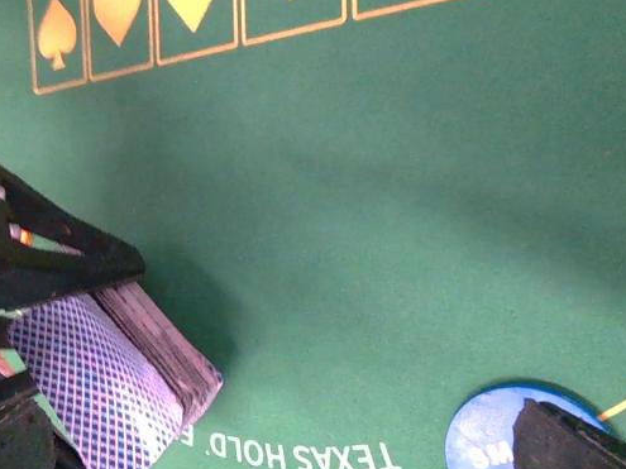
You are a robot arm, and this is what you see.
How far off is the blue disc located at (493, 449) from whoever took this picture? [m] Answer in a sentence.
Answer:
The distance between the lens and the blue disc located at (493, 449) is 0.153 metres.
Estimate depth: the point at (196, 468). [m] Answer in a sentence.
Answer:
The z-distance from the camera to the point at (196, 468) is 0.218 metres.
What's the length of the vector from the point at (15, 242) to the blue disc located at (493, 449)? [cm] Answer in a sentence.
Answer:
Taking depth into account, the point at (15, 242) and the blue disc located at (493, 449) are 16.0 centimetres apart.
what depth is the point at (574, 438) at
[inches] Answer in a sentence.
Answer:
Along the camera's viewing axis, the point at (574, 438) is 3.1 inches out.
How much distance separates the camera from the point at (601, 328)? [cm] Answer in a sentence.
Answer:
The distance from the camera to the point at (601, 328) is 14.2 centimetres.
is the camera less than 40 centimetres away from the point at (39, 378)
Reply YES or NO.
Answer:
YES.
